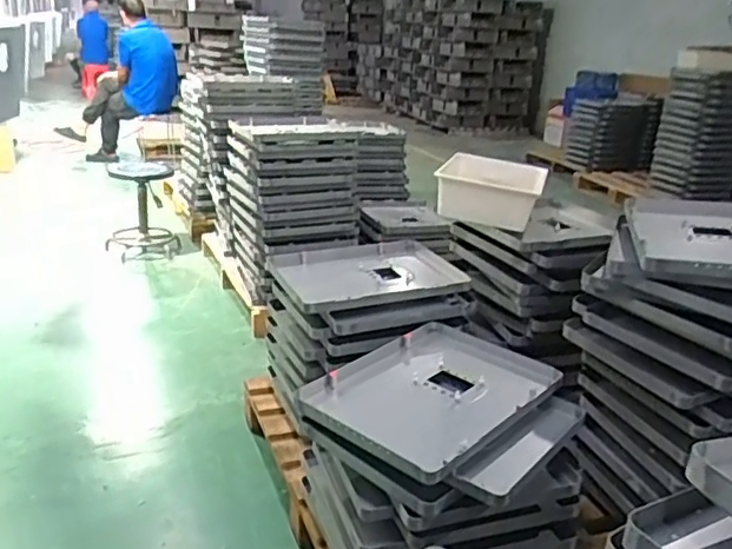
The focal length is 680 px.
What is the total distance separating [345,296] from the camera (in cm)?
172.3

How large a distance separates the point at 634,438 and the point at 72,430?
5.164 feet

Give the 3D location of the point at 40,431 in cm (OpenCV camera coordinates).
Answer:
(-95.5, 46.2, 200.8)

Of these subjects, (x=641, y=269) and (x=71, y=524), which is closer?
(x=641, y=269)

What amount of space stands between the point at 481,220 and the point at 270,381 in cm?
77.6

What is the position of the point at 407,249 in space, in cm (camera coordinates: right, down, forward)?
(12.4, -7.6, 205.1)

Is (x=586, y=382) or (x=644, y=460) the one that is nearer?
(x=644, y=460)

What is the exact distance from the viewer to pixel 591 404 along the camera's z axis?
159.9 centimetres

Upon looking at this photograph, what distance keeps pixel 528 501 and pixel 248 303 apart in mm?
1687

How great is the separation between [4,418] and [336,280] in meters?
1.129

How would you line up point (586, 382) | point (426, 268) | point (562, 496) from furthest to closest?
1. point (426, 268)
2. point (586, 382)
3. point (562, 496)

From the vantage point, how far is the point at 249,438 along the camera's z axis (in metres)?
1.982

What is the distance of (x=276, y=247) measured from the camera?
2.645 m

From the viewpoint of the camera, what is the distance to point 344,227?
2790 mm

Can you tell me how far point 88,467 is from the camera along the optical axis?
75.47 inches

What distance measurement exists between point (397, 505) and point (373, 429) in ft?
0.615

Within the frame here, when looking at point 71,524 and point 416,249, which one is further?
point 416,249

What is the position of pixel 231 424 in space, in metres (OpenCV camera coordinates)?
(-0.403, 0.451, 2.052)

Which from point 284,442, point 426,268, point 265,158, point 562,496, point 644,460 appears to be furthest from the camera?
point 265,158

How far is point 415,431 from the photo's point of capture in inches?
52.03

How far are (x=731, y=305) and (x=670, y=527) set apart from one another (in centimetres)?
79.6

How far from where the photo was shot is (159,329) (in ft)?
9.289

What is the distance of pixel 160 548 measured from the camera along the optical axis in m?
1.636
